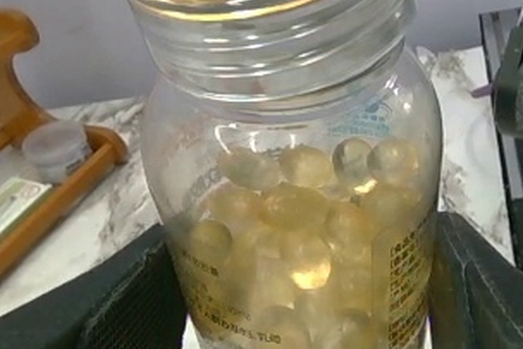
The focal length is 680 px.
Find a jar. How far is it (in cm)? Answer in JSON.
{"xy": [293, 114], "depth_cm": 8.8}
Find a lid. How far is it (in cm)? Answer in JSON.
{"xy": [331, 7], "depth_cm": 7.8}
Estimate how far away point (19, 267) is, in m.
0.595
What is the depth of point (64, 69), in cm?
84.0
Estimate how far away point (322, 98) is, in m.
0.088
